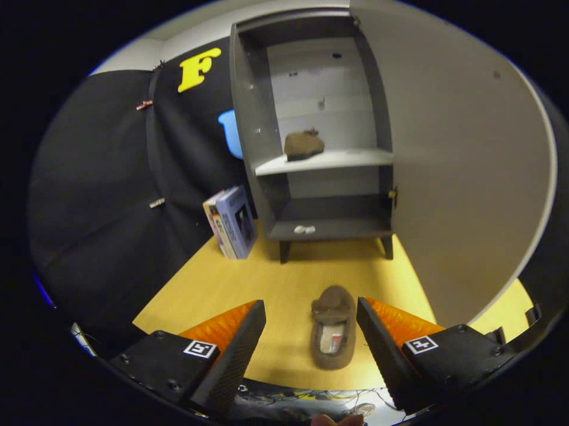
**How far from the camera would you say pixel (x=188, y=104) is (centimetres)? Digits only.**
73.8

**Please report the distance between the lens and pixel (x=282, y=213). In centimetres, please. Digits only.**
66.1

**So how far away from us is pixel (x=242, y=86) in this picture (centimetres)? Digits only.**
37.1

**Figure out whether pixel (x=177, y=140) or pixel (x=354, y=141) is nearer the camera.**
pixel (x=354, y=141)

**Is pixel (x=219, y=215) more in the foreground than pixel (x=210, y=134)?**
Yes.

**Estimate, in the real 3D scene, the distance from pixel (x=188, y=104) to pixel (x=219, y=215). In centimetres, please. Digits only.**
71.3

